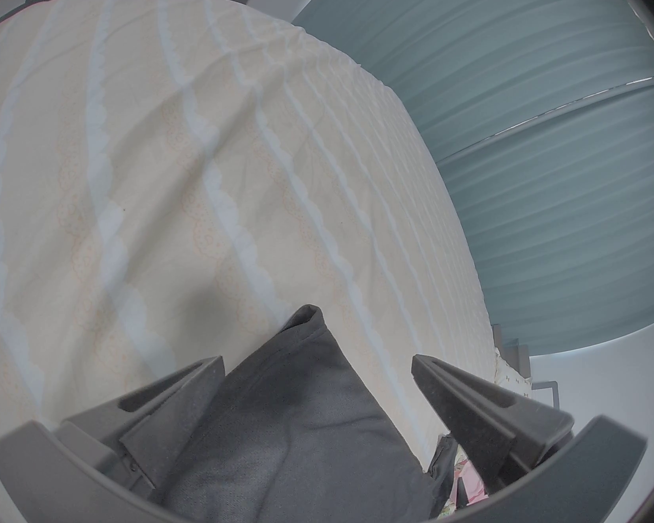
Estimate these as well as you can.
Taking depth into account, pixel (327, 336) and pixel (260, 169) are 144 mm apart.
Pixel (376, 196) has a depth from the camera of 285 mm.
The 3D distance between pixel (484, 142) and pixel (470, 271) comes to 773 mm.
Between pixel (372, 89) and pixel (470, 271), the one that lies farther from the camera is pixel (470, 271).
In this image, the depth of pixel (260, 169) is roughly 154 mm.
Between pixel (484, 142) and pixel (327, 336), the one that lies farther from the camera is pixel (484, 142).
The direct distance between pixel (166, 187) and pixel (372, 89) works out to 706 mm.
